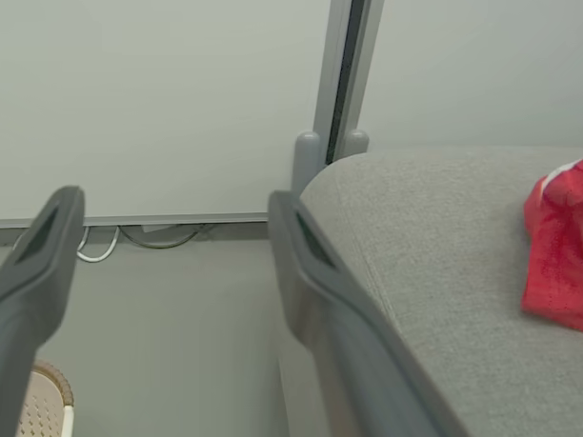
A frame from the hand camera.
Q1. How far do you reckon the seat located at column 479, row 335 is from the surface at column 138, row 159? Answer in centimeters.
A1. That's roughly 57.6 centimeters.

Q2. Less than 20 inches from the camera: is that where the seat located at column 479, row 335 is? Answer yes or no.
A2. yes

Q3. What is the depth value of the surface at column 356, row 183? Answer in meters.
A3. Maybe 0.473 meters.

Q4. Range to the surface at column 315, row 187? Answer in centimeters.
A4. The surface at column 315, row 187 sits about 52.0 centimeters away.

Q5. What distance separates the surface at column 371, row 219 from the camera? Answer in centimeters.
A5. The camera is 42.4 centimeters from the surface at column 371, row 219.

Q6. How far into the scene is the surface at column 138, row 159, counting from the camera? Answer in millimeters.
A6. It's roughly 735 millimeters from the lens.

